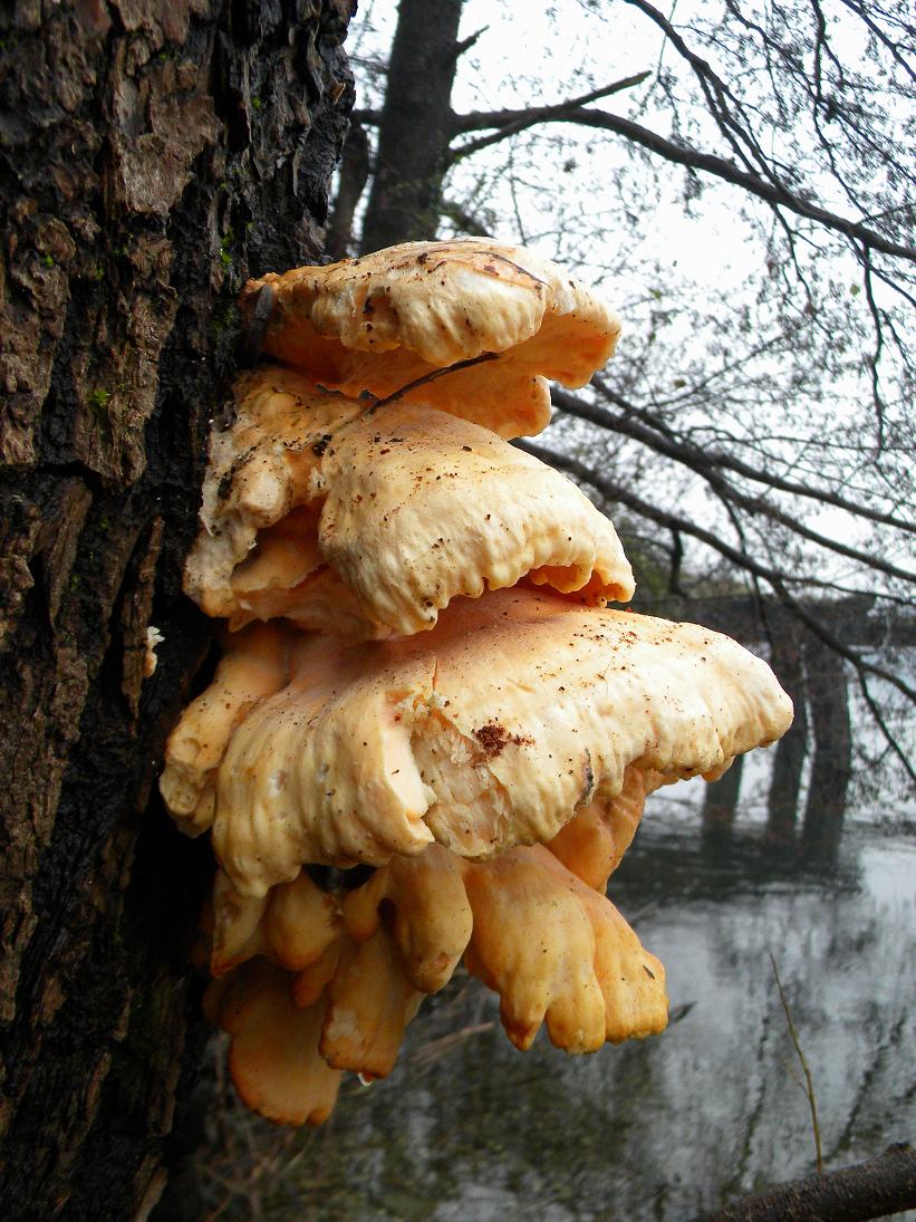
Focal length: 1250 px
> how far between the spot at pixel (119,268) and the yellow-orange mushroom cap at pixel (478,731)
approx. 24.3 centimeters
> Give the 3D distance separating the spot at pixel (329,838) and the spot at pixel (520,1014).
approx. 13.0 centimeters
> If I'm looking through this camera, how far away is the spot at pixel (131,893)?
approx. 59.6 centimeters
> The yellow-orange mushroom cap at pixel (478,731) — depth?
approx. 50.0 centimeters
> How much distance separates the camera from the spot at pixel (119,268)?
approx. 51.9 centimeters
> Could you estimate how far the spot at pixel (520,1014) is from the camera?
approx. 55.3 centimeters
